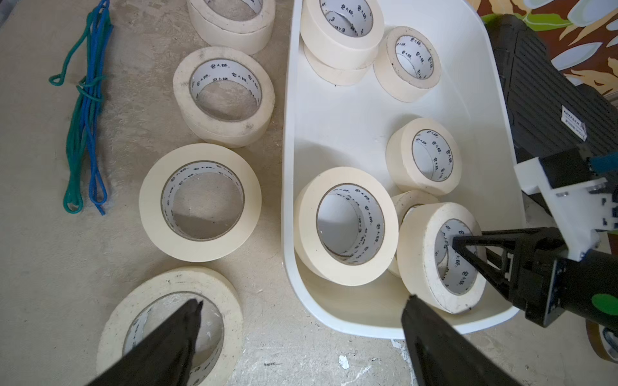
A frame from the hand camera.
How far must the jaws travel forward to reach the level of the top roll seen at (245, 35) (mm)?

276 mm.

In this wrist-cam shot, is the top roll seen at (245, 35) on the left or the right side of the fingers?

Left.

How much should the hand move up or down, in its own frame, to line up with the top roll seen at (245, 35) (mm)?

Up by 129 mm.

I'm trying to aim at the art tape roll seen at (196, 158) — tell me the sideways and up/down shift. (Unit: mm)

Left by 117 mm, then up by 11 mm.

